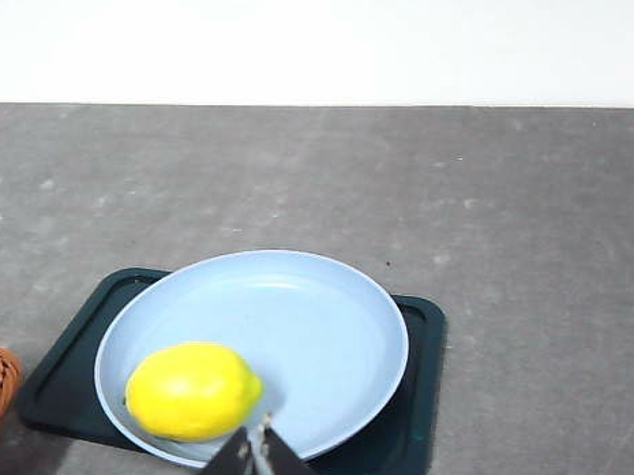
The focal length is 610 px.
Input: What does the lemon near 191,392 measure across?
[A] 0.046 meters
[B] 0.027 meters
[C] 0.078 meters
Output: [C]
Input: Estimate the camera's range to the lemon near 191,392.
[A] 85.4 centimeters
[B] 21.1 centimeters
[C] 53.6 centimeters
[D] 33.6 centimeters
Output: [D]
